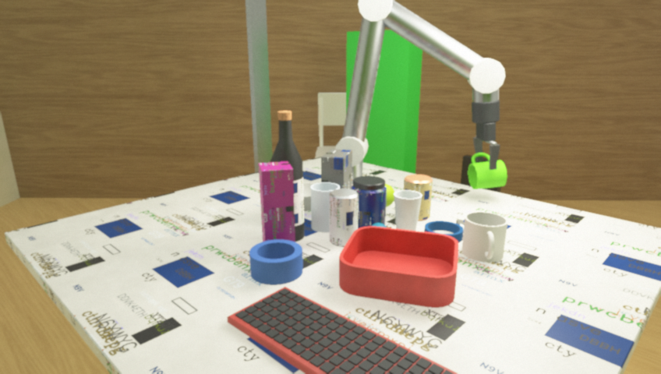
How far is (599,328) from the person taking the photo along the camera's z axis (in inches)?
28.09

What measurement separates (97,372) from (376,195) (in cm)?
132.7

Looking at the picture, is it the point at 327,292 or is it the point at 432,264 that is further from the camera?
the point at 432,264

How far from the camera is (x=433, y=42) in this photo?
1.192 meters

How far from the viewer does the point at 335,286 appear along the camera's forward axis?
0.842 metres

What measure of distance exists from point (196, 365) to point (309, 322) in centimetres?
17.9

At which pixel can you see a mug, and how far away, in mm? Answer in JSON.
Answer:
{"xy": [484, 237], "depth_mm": 920}

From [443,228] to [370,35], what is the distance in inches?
22.26

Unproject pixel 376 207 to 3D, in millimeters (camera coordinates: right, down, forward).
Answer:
(110, 50, 1059)

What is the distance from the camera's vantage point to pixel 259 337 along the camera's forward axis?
0.672 meters

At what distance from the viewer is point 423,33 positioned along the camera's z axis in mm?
1191

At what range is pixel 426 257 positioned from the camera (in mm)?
950

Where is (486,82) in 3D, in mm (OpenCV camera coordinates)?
(418, -280, 1182)

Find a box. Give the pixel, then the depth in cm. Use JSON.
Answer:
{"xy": [277, 201], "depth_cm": 92.2}

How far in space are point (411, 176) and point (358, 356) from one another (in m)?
0.631

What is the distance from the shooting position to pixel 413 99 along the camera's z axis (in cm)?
223.3

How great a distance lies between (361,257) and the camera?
951 mm

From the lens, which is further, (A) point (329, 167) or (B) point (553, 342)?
(A) point (329, 167)

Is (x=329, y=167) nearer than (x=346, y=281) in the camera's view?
No

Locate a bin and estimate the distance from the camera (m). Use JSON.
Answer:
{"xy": [400, 257], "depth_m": 0.951}
